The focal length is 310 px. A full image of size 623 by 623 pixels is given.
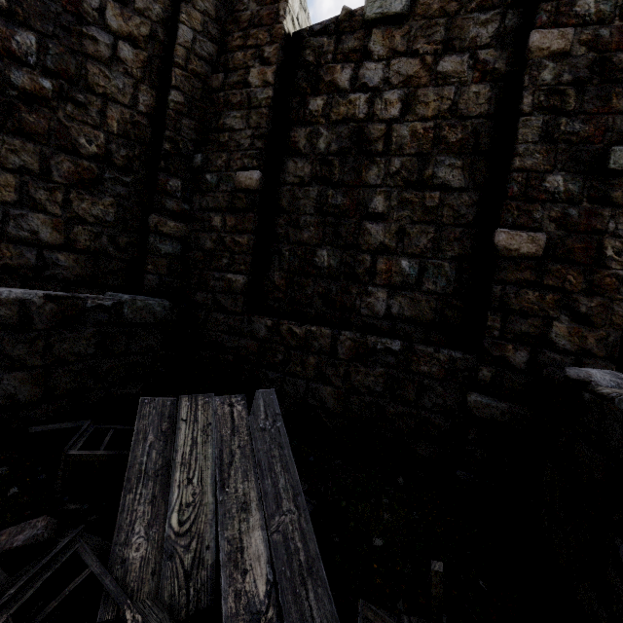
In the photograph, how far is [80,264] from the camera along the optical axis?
4.84 metres

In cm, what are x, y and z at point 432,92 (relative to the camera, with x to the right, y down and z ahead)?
(169, -304, 434)

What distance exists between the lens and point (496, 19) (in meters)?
4.11

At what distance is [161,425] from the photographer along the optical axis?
10.3ft

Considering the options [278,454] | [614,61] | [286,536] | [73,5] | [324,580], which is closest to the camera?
[324,580]

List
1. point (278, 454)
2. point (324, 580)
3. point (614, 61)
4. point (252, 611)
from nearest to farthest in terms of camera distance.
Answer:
point (252, 611) < point (324, 580) < point (278, 454) < point (614, 61)

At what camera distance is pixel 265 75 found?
16.2 ft

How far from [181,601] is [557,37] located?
6.42 meters

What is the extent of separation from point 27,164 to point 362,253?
4.89m

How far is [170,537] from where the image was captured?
7.62ft

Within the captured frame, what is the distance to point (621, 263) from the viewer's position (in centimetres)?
335

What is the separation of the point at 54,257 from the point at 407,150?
5427 mm

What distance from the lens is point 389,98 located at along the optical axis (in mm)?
4535

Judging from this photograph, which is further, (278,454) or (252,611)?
(278,454)

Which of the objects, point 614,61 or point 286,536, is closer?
point 286,536

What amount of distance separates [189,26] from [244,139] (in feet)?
6.52

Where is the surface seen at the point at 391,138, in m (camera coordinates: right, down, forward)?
(1.17, -2.51, 4.52)

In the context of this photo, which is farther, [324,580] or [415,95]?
[415,95]

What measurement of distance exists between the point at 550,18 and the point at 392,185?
242 cm

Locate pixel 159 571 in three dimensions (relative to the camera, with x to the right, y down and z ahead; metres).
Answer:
(-1.06, 1.82, 2.17)

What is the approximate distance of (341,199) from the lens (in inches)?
188

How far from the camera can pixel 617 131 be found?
3385 mm

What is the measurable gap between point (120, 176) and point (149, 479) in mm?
4584
